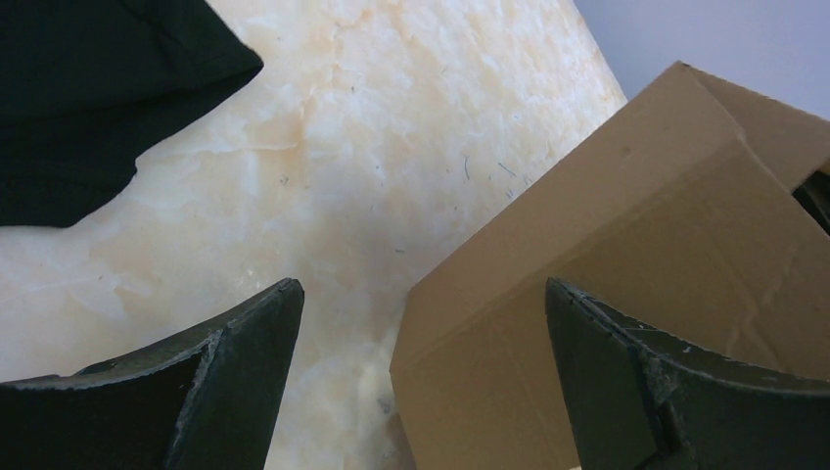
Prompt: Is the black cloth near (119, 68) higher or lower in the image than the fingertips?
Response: Higher.

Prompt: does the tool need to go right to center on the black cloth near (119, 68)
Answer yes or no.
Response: No.

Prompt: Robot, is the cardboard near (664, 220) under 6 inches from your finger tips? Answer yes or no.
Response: Yes.

